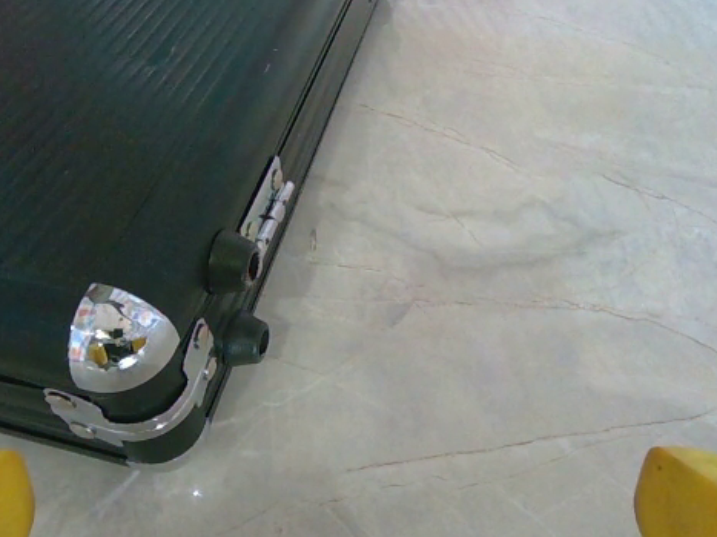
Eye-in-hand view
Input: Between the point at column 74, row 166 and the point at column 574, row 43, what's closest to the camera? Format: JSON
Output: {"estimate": "point at column 74, row 166"}
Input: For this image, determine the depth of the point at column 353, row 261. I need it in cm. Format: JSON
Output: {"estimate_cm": 20.2}
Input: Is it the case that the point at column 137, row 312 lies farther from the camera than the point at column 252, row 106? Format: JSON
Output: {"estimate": false}
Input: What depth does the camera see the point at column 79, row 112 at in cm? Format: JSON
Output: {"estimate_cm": 14.6}
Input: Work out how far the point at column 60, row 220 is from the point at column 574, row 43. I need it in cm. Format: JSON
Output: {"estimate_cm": 26.0}
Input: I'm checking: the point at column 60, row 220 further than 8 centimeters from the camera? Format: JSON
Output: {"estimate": true}
